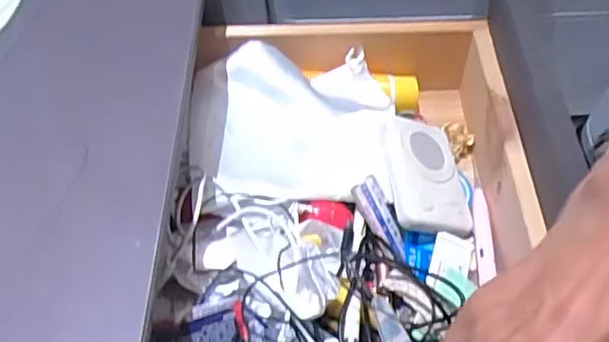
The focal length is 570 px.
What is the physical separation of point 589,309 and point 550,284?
0.058 feet

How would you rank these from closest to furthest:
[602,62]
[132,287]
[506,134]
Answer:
[132,287]
[506,134]
[602,62]

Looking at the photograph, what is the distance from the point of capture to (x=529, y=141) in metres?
0.843

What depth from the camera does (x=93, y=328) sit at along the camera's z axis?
0.347 m

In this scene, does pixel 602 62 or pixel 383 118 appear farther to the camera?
pixel 602 62

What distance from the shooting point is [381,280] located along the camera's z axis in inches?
15.78

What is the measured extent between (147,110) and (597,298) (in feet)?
1.010

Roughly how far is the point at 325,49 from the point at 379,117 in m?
0.086

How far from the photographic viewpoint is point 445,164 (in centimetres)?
45.1

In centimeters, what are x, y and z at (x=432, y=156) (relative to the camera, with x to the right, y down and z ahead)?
(10.2, -1.1, 45.0)

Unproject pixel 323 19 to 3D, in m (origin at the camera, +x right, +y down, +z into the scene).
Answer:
(0.024, -0.190, 0.709)

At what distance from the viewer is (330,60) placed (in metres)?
0.505

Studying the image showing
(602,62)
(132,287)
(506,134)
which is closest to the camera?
(132,287)

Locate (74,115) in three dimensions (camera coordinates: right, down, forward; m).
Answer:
(-0.162, -0.039, 0.399)

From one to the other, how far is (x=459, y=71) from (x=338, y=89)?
116 millimetres

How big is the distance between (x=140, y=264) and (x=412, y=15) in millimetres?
491

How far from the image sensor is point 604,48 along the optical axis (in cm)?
73.0

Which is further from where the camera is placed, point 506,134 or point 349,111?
point 349,111

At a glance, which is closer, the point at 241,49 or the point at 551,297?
the point at 551,297

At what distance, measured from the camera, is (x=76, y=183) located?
38.3 cm

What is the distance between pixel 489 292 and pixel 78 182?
0.275m

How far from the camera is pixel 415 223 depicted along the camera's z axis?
41.1 centimetres

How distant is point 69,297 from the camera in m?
0.359
